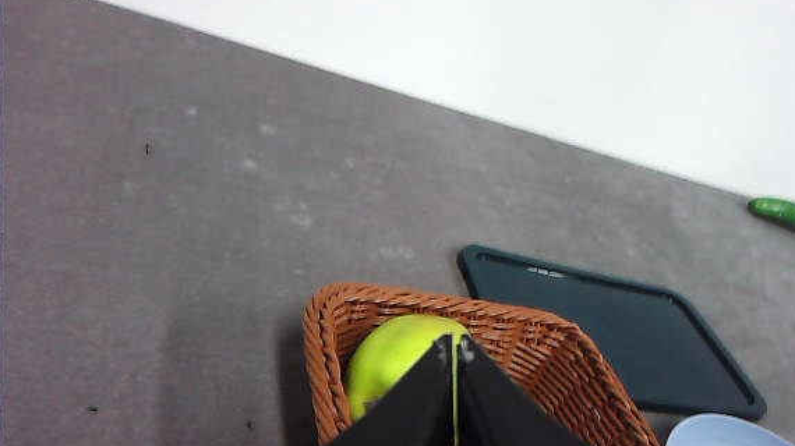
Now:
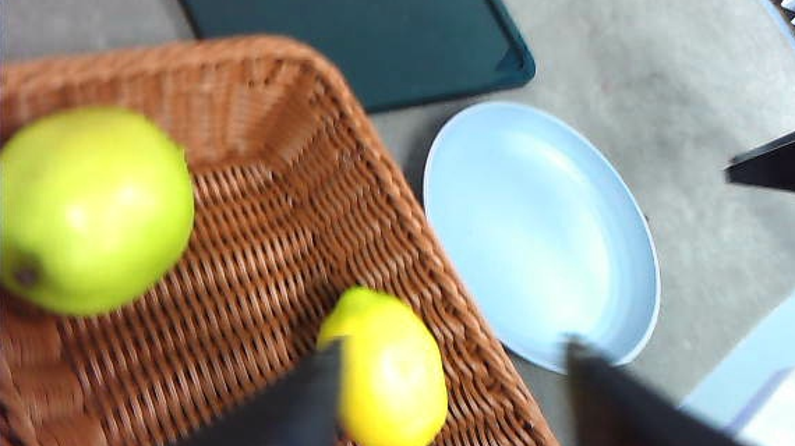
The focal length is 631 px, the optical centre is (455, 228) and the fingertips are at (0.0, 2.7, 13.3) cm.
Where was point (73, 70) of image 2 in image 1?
[423, 298]
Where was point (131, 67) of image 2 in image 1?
[455, 307]
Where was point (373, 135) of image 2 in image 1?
[622, 391]
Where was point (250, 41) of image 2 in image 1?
[530, 311]
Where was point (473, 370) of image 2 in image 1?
out of view
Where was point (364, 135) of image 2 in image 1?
[616, 389]
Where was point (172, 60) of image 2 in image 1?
[479, 310]
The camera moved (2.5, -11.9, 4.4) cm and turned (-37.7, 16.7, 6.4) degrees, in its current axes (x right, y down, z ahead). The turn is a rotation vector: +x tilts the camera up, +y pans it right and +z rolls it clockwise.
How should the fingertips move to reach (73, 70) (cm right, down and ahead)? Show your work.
Same point in image 1: (423, 298)
Lens distortion: small
Without the rotation = (423, 298) rotated by (37.7, -16.7, -6.4) degrees = (183, -153)
Disparity in y = -153 − 70 = -223 px
Pixels from centre = -153 − 228 = -381 px
Depth = (focal length × move down − pixels from centre × move ahead) / disparity = (631 × (-11.9) − (-381) × 4.4) / (-223) = (-7508.9 − (-1676.4)) / (-223) = -5832.5 / (-223) = 26.2 cm
Right of the camera = (x − centre x) × depth / focal length = (73 − 455) × 26.2 / 631 = -15.9 cm
Down from the camera = (y − centre y) × depth / focal length = (70 − 228) × 26.2 / 631 = -6.6 cm
Offset = (right, down, depth) − fingertips = (-15.9, -6.6, 26.2) − (0.0, 2.7, 13.3) = (-15.9, -9.3, 12.9) cm
Between the fingers? no
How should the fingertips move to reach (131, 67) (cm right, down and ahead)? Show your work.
Same point in image 1: (455, 307)
Lens distortion: small
Without the rotation = (455, 307) rotated by (37.7, -16.7, -6.4) degrees = (227, -143)
Disparity in y = -143 − 67 = -210 px
Pixels from centre = -143 − 228 = -371 px
Depth = (focal length × move down − pixels from centre × move ahead) / disparity = (631 × (-11.9) − (-371) × 4.4) / (-210) = (-7508.9 − (-1632.4)) / (-210) = -5876.5 / (-210) = 28.0 cm
Right of the camera ≈ -14.2 cm
Down from the camera ≈ -7.1 cm
Offset = (right, down, depth) − fingertips = (-14.2, -7.1, 28.0) − (0.0, 2.7, 13.3) = (-14.2, -9.8, 14.7) cm
Between the fingers? no
